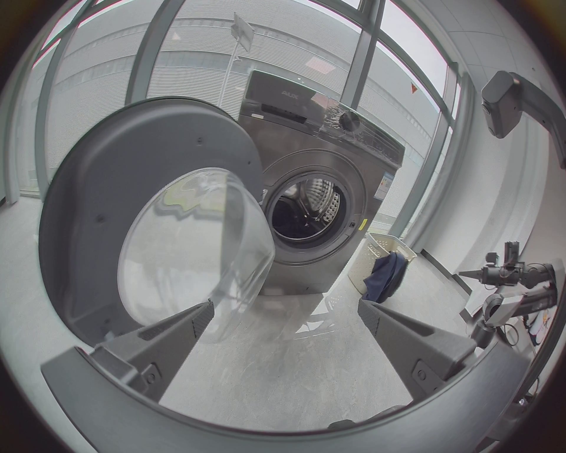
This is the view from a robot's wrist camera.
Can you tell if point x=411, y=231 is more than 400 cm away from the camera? No.
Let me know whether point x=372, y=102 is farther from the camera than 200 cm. No.
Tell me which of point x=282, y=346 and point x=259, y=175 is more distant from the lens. Point x=282, y=346.
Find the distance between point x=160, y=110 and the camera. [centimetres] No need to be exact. 9 cm.
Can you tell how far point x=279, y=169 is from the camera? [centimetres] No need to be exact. 42 cm.
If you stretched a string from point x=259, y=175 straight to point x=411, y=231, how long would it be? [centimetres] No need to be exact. 237 cm.
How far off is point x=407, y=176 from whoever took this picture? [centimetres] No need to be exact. 154 cm.
